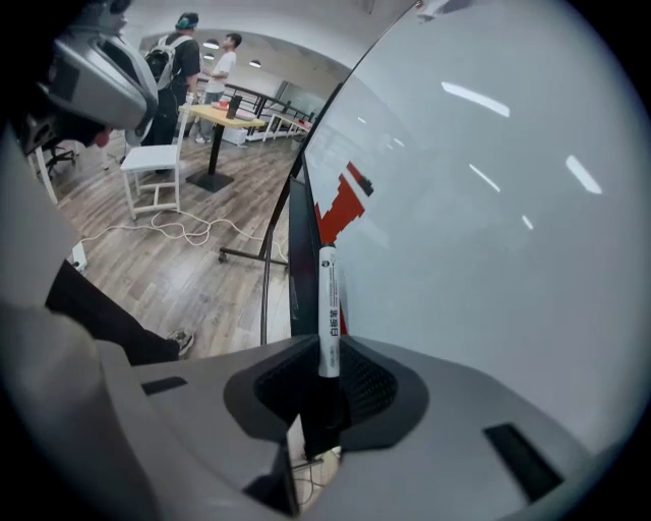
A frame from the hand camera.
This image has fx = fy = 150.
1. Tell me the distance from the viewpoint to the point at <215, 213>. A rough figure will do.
1140 mm
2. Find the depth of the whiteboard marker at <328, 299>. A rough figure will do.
121 mm
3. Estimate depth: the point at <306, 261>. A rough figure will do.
198 mm
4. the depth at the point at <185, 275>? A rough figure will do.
764 mm
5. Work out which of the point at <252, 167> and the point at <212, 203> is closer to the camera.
The point at <212, 203>
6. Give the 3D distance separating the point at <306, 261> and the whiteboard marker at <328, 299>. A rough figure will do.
88 mm
